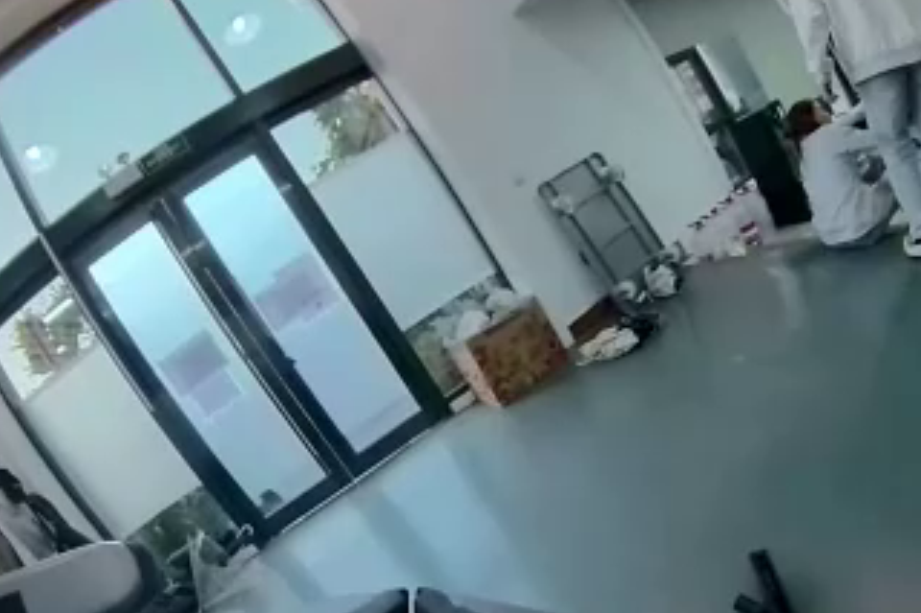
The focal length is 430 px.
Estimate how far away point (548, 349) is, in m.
2.781
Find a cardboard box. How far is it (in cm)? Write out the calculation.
Location: (510, 358)
Endpoints: (470, 383), (553, 331)
Size in the image = √((553 - 470)² + (383 - 331)²) = 98 px
Physical size ≈ 65.5 cm
Distance = focal length · physical size / size in the image = 430 · 65.5 / 98 = 287.4 cm
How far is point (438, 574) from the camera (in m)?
1.591
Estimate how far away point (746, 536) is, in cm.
92.3
